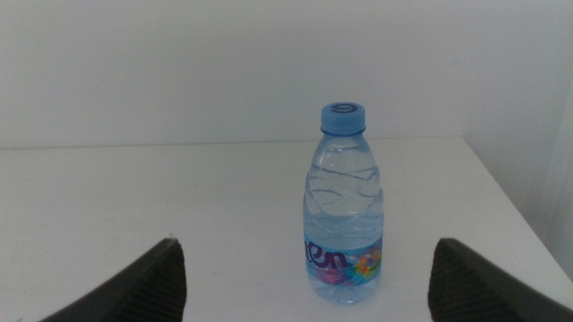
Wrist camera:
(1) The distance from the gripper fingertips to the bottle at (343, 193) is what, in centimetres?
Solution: 18.3
